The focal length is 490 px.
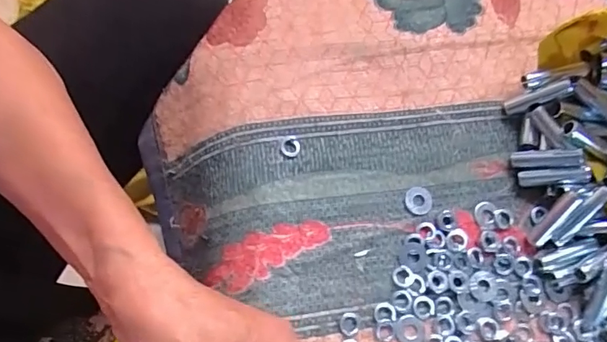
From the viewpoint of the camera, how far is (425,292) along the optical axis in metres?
0.310

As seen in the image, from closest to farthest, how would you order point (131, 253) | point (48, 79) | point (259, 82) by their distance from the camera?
point (131, 253) < point (48, 79) < point (259, 82)

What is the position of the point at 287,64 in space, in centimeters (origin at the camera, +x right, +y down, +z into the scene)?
(-1.1, -7.3, 33.5)

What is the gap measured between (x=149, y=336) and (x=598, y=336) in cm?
27.3

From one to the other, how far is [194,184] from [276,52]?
0.108 metres

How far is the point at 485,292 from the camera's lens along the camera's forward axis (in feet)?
1.028

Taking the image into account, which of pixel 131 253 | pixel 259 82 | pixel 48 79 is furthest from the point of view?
pixel 259 82

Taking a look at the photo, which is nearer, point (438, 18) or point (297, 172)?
point (297, 172)

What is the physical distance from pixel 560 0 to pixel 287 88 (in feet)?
0.760

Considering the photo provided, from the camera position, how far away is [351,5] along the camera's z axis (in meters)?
0.359

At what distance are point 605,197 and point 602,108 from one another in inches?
2.65

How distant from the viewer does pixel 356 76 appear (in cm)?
34.1

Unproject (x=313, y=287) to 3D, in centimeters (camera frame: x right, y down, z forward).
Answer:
(0.6, 7.2, 30.2)

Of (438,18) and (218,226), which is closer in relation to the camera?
(218,226)

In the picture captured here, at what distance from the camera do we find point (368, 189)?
32.5cm

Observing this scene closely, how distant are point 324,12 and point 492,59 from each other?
0.421 feet

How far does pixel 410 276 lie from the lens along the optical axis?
0.310 m

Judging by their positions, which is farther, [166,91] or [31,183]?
[166,91]

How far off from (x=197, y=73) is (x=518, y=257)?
25.1cm

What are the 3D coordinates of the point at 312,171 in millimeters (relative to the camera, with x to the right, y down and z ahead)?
(6, 1, 322)

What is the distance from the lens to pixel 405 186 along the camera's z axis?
32.9cm

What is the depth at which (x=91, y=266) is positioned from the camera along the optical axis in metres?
0.251

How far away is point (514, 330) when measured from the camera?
30.9 cm
